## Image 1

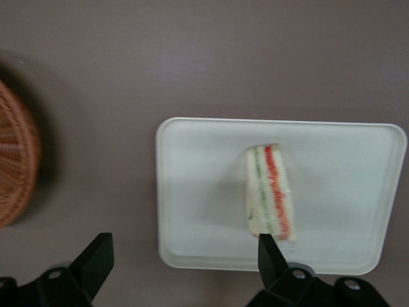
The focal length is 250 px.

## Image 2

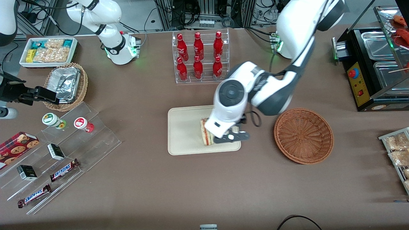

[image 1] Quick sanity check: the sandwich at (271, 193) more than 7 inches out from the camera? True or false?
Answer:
True
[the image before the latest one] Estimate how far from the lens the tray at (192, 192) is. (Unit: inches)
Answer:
16.2
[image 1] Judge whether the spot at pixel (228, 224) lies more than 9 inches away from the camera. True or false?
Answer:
True
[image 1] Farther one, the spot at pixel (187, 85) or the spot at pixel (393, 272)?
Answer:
spot at pixel (393, 272)
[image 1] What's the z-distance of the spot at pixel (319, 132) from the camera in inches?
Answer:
14.9
